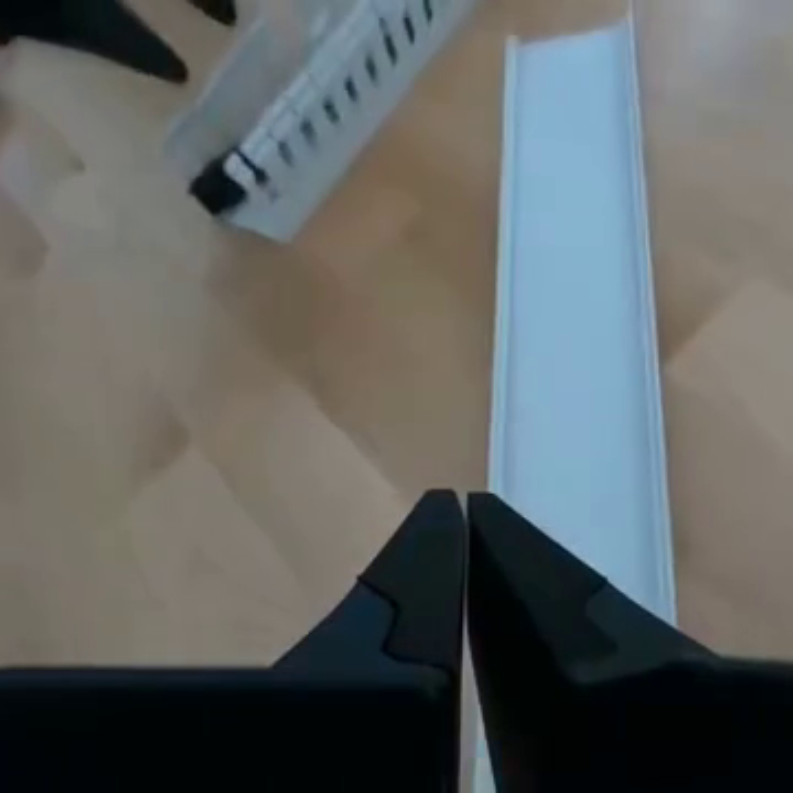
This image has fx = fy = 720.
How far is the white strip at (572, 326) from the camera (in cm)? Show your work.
Actual size ≈ 5.4 cm
Edges: (496, 332), (655, 321)
Size in pixels = √((655 - 496)² + (332 - 321)²) = 159 px
Depth = focal length × actual size / size in pixels = 720 × 5.4 / 159 = 24.5 cm
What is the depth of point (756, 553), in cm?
19.7
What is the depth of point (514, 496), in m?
0.229
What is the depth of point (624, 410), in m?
0.229
